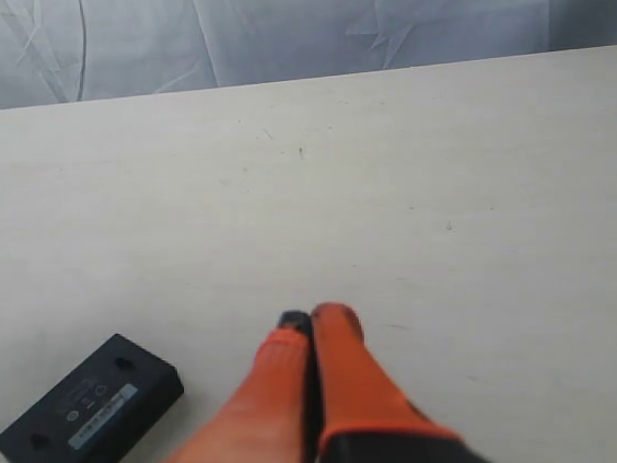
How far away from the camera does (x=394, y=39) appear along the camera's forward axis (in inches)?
28.57

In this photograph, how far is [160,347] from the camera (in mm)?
355

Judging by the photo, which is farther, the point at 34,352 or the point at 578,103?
the point at 578,103

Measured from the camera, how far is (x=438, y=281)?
1.220 feet

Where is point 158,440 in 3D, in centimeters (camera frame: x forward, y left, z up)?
(30.4, 8.2, -11.4)

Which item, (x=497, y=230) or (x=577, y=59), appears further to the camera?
(x=577, y=59)

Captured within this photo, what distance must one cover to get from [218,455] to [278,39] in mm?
734

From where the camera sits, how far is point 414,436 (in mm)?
73

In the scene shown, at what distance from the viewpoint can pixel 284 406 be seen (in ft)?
0.26

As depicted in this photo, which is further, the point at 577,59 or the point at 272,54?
the point at 272,54

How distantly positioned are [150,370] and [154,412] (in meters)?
0.02

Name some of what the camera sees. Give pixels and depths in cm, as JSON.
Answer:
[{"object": "black network box", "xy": [85, 408], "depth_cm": 30.4}]

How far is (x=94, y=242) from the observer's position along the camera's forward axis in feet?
1.47

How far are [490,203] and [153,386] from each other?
28.5 centimetres

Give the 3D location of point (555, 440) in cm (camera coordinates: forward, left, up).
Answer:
(28.1, -12.4, -10.5)

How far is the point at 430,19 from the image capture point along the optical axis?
70.5 cm

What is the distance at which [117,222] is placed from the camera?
466 millimetres

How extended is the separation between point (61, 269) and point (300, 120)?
0.28m
